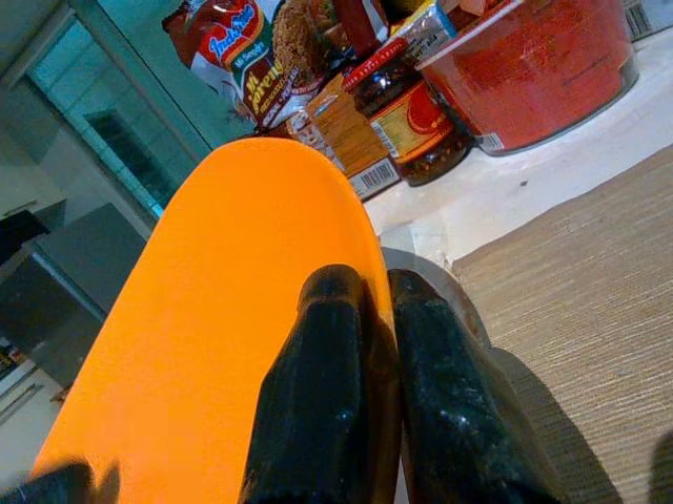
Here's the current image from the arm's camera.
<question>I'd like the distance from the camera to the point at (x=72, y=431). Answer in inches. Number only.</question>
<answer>8.6</answer>
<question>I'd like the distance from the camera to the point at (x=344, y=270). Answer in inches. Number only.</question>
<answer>3.5</answer>
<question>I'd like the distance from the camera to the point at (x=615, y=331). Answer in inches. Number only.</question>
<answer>4.7</answer>
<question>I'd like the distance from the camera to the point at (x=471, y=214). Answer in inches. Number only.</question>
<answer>9.9</answer>
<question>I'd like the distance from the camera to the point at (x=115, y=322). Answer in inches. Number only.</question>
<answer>9.6</answer>
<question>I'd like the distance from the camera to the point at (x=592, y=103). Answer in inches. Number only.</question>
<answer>10.1</answer>
